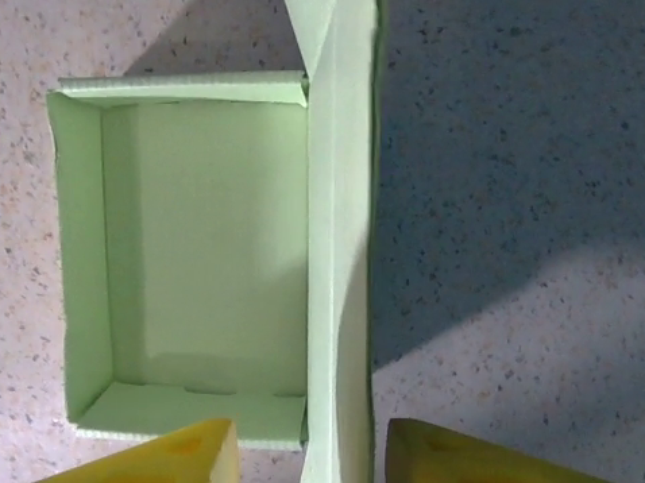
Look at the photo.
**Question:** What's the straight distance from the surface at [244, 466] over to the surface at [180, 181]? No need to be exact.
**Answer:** 146 millimetres.

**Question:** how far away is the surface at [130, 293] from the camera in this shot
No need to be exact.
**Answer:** 256 millimetres.

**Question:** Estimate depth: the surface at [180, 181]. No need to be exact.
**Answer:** 249 millimetres.

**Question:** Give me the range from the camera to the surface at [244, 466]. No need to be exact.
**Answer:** 263 millimetres.

